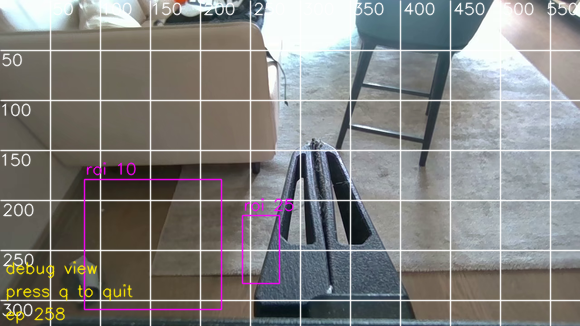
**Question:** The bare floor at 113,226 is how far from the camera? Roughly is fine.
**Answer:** 113 cm.

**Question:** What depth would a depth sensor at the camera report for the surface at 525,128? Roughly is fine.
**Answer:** 138 cm.

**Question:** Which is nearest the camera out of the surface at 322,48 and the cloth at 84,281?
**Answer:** The cloth at 84,281.

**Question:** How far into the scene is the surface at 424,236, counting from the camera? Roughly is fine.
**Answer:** 104 cm.

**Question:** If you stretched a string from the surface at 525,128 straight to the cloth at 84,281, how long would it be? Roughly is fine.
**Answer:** 193 cm.

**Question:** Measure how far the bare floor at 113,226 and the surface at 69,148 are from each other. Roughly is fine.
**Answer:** 33 cm.

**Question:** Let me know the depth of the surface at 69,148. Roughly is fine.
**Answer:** 106 cm.

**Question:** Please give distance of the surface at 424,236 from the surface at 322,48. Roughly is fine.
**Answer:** 139 cm.

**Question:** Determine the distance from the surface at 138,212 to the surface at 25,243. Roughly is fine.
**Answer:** 35 cm.

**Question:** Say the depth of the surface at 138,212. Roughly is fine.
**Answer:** 116 cm.

